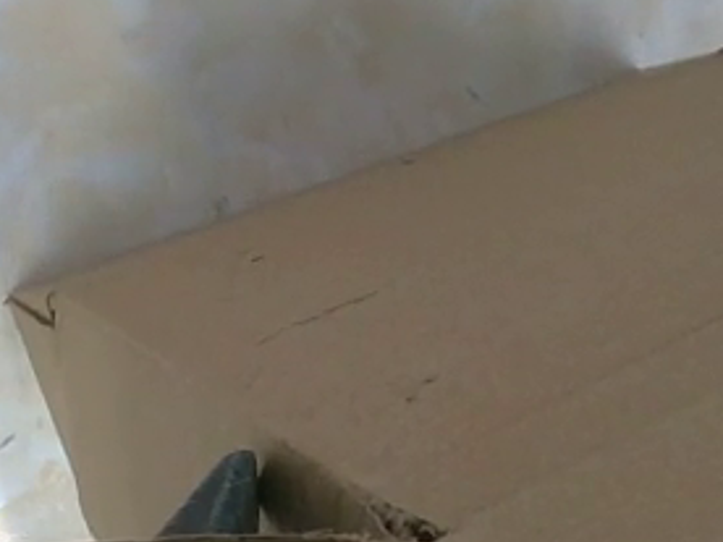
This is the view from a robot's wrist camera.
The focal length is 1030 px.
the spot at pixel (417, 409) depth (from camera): 0.149 metres
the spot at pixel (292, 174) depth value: 0.350 metres
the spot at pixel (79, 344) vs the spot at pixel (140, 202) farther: the spot at pixel (140, 202)
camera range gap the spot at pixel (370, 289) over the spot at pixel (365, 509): 0.076 metres
